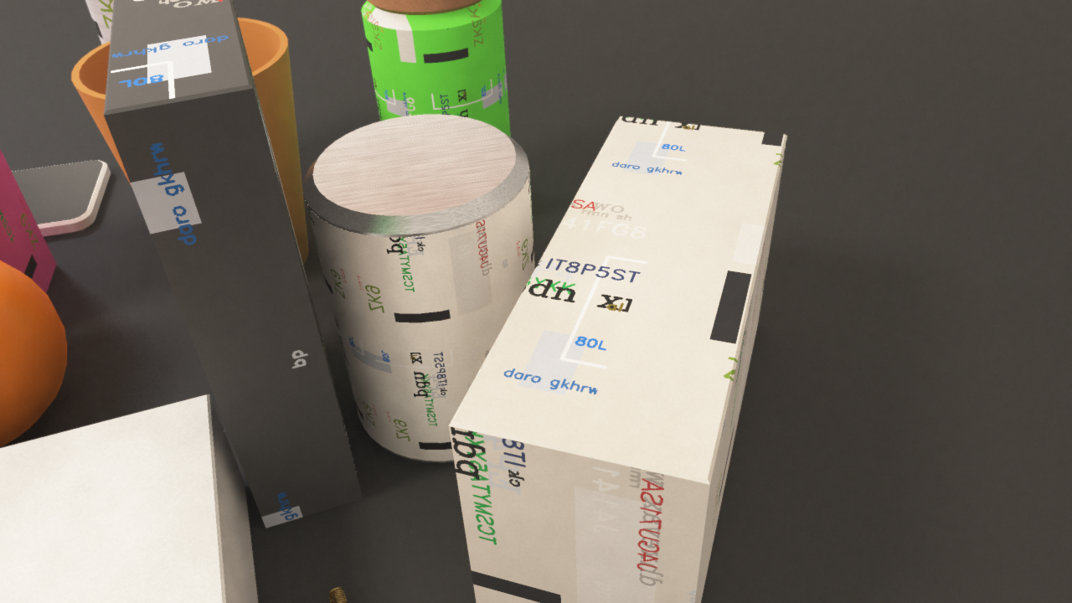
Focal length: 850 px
Camera distance of the point at column 649, row 595?
Answer:
0.228 m
Does the can at column 420, row 265 sit beyond the 0.1 m mark from the camera? Reply YES or NO.
Answer:
YES
How far off is the box at column 622, row 375 from whoever took this picture?
Answer:
0.221 m
How far away does the point at column 725, row 522 sit from the point where this was shot?
Answer:
0.295 m
Estimate, in the real 3D scene, the distance from the can at column 420, row 265 to the box at column 622, row 375.
Answer:
0.076 m
From this vantage point, how far off is the point at column 636, row 505?
Answer:
0.206 m
If I drew a straight line from the point at column 725, row 522 to the point at column 512, row 441, how long would it be?
Answer:
0.121 m
how far away is the point at column 657, row 504 from the camera in this shot
Answer:
0.203 m
